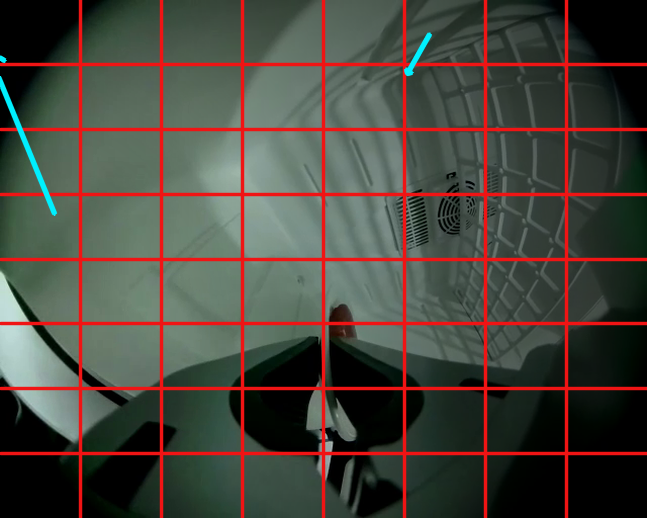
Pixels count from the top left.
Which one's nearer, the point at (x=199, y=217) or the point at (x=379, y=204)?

The point at (x=199, y=217)

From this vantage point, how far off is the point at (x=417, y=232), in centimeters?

19.6 centimetres

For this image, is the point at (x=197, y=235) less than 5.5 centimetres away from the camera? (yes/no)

No

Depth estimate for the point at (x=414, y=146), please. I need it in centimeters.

13.2 centimetres

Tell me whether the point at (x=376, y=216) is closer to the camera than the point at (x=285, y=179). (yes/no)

No

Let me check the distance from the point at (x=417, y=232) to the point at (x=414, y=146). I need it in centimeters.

11.3 centimetres

